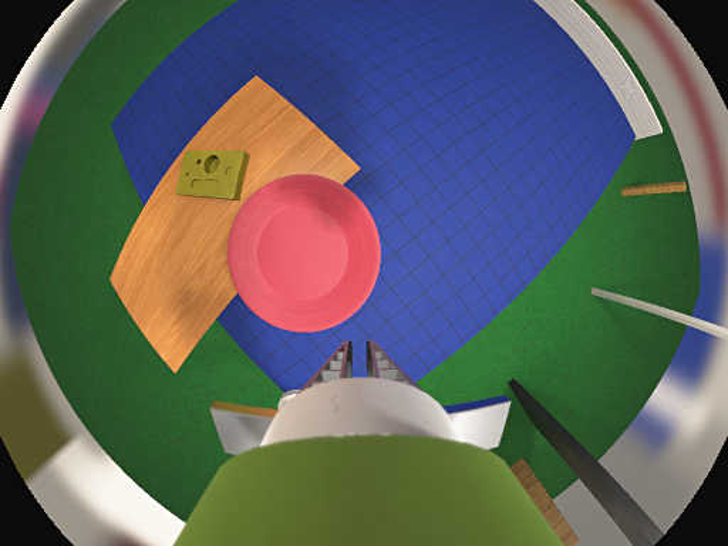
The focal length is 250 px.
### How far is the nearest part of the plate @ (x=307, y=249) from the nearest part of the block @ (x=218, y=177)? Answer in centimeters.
2.0 centimeters

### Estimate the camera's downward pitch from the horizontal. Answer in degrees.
82 degrees

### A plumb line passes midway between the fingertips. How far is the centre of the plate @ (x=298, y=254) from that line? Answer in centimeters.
10.5 centimeters

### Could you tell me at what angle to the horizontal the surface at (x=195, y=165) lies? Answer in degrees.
1 degree

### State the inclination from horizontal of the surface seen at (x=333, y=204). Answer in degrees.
20 degrees

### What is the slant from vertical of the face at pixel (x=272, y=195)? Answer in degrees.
69 degrees

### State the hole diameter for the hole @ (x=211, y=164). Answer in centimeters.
3.5 centimeters

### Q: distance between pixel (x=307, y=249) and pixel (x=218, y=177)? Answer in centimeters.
20.5 centimeters

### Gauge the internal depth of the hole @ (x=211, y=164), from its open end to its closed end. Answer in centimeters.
2.1 centimeters

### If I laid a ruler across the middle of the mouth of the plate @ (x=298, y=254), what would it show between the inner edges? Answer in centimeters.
24.4 centimeters

